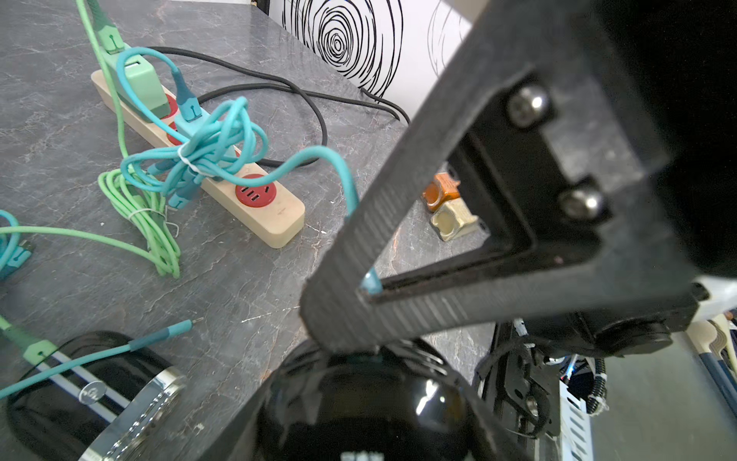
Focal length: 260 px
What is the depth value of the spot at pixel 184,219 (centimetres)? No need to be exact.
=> 24 centimetres
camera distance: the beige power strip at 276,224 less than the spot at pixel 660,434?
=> Yes
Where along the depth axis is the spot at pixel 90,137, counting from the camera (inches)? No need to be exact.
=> 10 inches
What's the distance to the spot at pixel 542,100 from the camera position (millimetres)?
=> 48 millimetres
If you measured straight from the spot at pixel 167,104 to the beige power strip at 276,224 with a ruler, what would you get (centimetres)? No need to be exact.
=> 16 centimetres
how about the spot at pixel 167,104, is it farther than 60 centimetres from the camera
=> No
